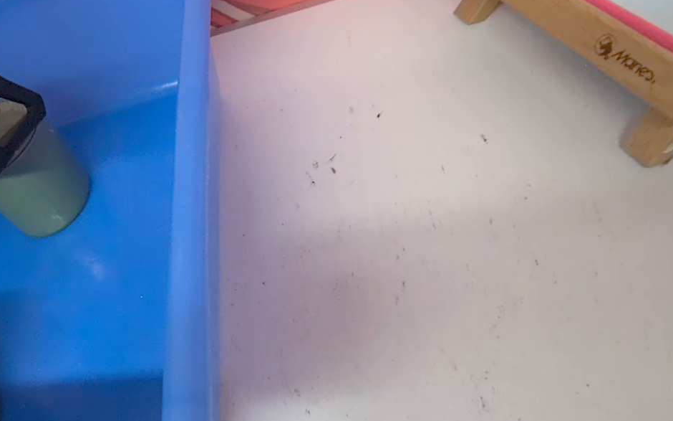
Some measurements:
> the depth at point [59, 176] (cm)? Answer in a sentence.
The estimated depth of point [59, 176] from the camera is 35.9 cm.
> Please tell me the depth of point [432, 191] as seen from the camera. Answer in cm. Answer in a sentence.
Point [432, 191] appears at a camera distance of 35.7 cm.
> More than 70 cm between the camera and point [430, 139]? Yes or no?
No.
> Ranking point [546, 158] and point [350, 78] by distance from the camera, which comes out farther? Answer in a sentence.
Of the pair point [546, 158] and point [350, 78], the one farther out is point [350, 78].
> How far is point [645, 271] from where the picture was taken (cm)? Answer in a sentence.
Relative to the camera, point [645, 271] sits at a depth of 31.5 cm.
> Guess how far point [81, 282] is from the lens. Answer in cm. Answer in a sentence.
The camera sees point [81, 282] at a depth of 34.3 cm.
> Can you measure point [645, 271] to point [546, 158] (cm)? Answer in a sentence.
From point [645, 271] to point [546, 158] it is 8.3 cm.
